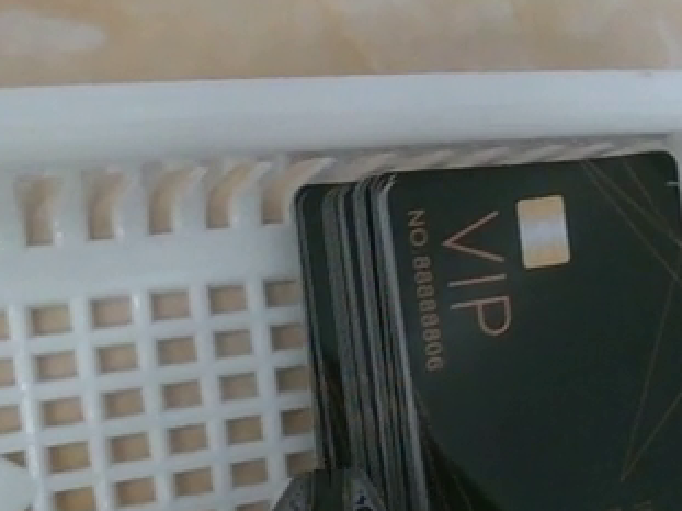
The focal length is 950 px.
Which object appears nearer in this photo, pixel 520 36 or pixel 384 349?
pixel 384 349

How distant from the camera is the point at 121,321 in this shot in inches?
6.02

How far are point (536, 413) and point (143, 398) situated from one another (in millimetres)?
64

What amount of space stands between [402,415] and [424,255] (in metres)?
0.03

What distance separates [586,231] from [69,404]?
8.8 cm

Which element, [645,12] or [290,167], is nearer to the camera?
[290,167]

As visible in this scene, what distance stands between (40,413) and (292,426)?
0.04 meters

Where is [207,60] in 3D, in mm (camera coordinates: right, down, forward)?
(-22, -32, 164)

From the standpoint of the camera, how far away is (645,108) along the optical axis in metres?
0.15

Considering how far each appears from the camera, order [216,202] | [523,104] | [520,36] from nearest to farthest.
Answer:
[523,104], [216,202], [520,36]

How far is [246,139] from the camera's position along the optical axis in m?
0.13

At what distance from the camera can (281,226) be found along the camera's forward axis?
163 mm

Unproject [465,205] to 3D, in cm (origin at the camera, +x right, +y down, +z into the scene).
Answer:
(2.0, -0.8, 15.0)

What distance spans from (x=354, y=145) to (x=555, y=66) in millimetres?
69

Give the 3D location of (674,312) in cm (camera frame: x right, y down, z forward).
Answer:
(5.7, 1.0, 16.2)

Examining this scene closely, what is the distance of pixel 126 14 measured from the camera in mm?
160

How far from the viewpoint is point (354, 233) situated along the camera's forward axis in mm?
151

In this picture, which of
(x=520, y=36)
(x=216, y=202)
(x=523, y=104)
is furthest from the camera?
(x=520, y=36)

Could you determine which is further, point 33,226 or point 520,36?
point 520,36

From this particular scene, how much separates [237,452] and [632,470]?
0.220 ft

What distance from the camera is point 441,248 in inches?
5.85

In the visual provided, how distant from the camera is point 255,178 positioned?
0.524ft

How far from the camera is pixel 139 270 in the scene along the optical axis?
0.506 ft
